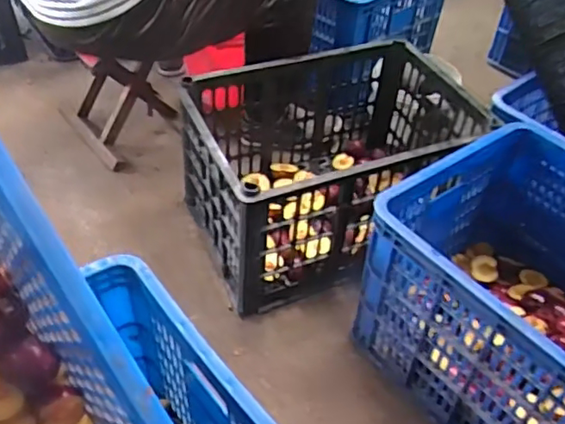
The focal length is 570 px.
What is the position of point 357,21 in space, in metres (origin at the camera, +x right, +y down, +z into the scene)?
(0.173, -0.438, 1.313)

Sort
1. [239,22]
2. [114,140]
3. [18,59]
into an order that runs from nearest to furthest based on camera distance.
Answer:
1. [239,22]
2. [114,140]
3. [18,59]

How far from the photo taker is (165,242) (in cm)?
112.2

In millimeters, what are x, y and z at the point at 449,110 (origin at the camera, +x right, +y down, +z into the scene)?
(323, -196, 1108)

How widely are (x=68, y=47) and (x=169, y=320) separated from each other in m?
0.642

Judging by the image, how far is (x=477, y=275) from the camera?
1.027 m

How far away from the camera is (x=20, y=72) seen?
151.3 centimetres

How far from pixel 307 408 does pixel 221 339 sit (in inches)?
7.13

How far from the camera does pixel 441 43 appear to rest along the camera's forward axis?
5.838 ft

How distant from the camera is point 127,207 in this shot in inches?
46.17

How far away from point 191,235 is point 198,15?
42.1 cm

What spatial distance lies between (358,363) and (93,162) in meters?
0.716

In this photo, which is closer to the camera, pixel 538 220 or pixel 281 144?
pixel 538 220

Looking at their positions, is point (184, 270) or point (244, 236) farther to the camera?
point (184, 270)

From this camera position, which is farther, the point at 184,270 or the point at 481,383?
the point at 184,270

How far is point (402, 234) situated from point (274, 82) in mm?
486

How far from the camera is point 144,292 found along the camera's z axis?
2.221 feet

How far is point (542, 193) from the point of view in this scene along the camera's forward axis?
0.981 m

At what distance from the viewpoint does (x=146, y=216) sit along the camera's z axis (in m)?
1.163

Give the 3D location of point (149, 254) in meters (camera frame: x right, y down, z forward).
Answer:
(-0.256, 0.082, 1.102)

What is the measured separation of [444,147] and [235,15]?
0.488 meters

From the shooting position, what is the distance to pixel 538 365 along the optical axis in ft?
2.181

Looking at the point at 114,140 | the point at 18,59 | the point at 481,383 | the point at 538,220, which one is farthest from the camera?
the point at 18,59
